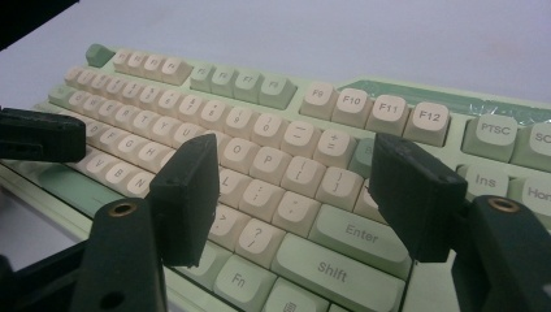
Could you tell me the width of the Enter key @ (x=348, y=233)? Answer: roughly 17 mm
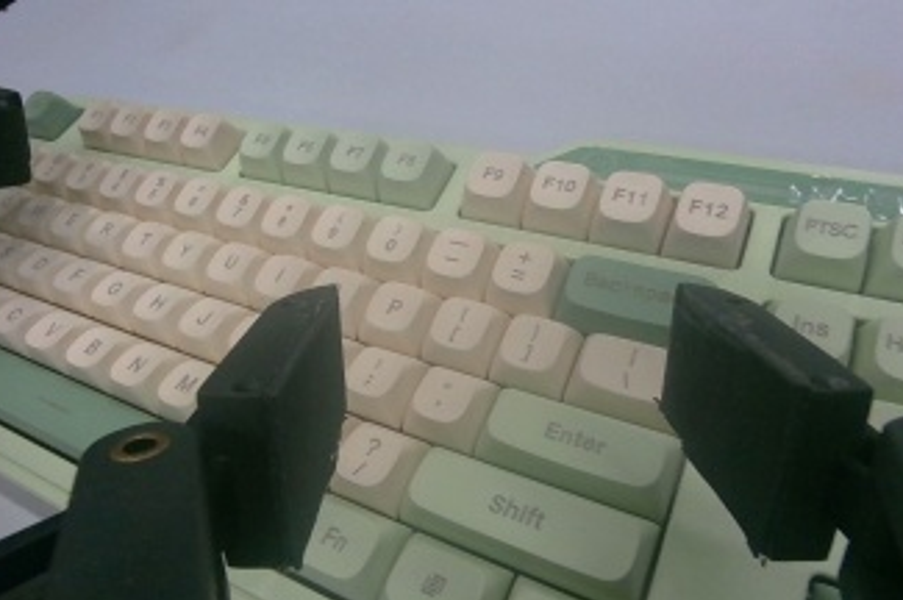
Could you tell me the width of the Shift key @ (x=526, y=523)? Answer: roughly 17 mm
